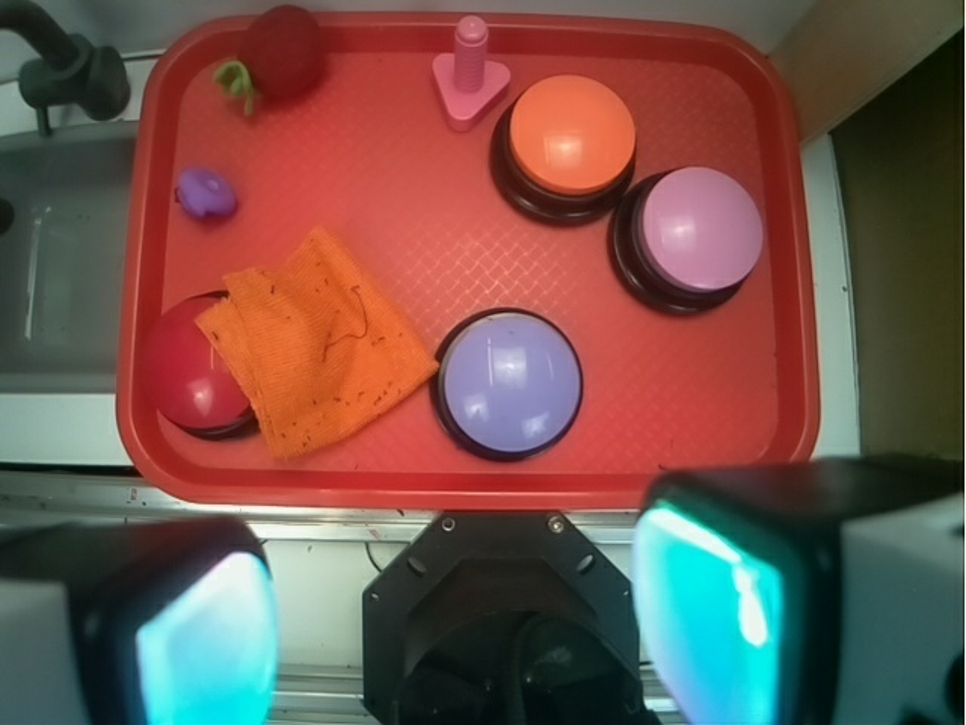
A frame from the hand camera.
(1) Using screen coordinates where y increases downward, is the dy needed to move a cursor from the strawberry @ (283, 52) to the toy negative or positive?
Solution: Positive.
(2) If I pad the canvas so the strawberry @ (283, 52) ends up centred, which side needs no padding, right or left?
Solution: Right.
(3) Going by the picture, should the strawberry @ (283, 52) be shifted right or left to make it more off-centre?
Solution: Left.
